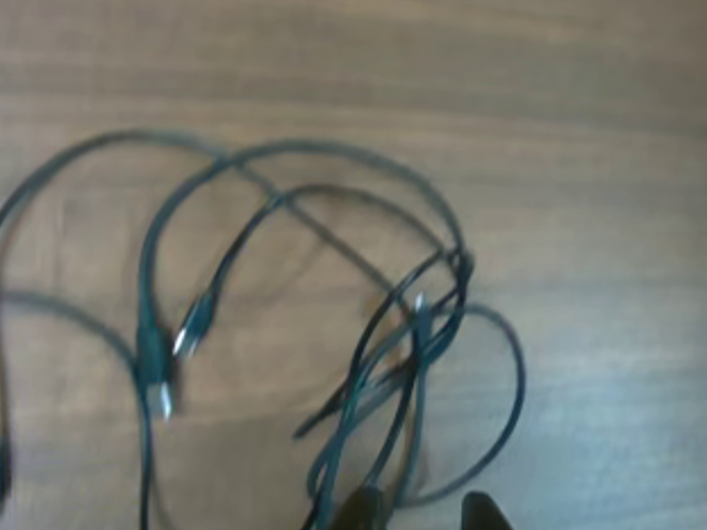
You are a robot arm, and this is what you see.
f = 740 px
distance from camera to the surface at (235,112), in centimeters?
Roughly 36.6 cm.
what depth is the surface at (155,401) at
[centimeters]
Roughly 33.2 cm.
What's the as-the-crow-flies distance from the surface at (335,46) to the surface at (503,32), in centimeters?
Roughly 10.8 cm.
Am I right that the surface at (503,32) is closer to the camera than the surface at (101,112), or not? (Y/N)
N.
